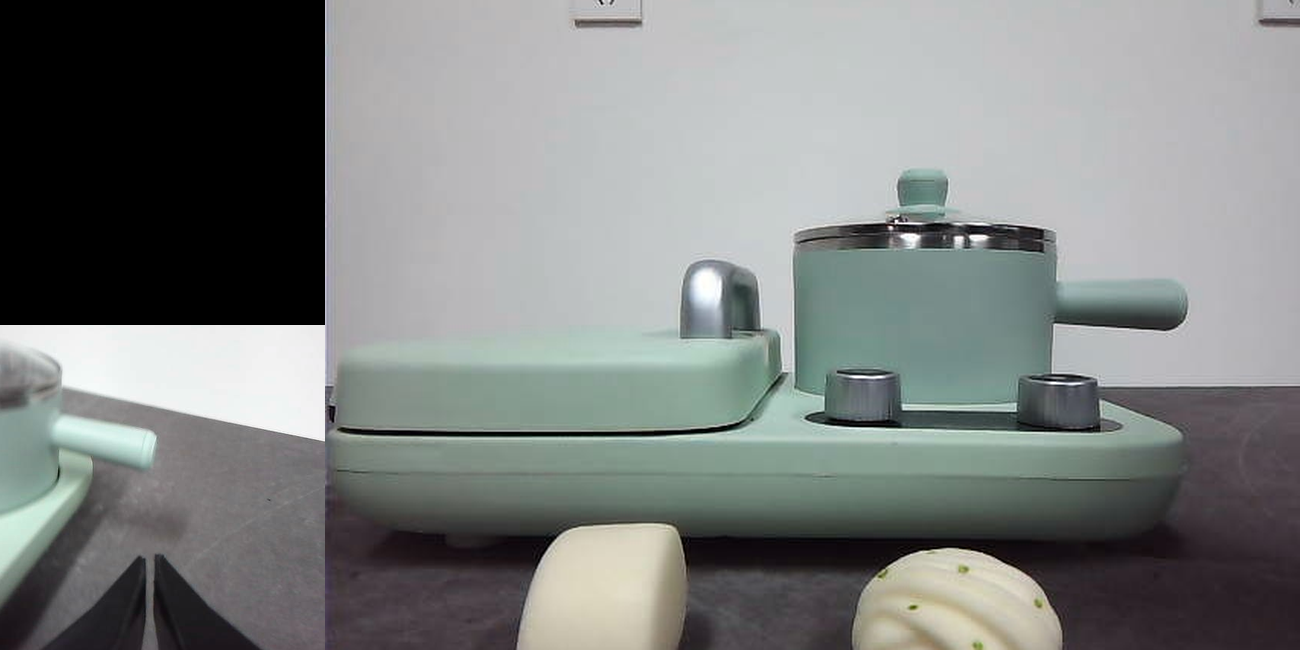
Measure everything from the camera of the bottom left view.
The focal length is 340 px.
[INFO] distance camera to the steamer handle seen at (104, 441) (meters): 0.26
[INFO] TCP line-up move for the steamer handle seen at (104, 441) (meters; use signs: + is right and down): [-0.03, -0.01]
